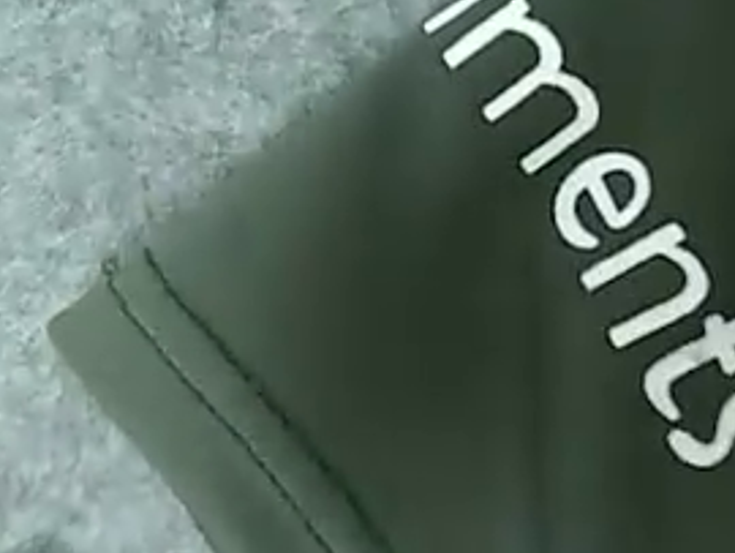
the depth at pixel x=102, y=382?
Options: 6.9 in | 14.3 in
6.9 in
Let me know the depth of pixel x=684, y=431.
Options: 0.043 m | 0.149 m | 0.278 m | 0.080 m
0.149 m
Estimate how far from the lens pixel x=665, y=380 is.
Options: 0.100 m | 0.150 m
0.150 m
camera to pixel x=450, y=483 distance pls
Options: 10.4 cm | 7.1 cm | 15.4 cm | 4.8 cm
15.4 cm
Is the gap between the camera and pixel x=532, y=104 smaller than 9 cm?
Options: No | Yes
No
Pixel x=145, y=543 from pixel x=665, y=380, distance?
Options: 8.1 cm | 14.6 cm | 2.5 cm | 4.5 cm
8.1 cm
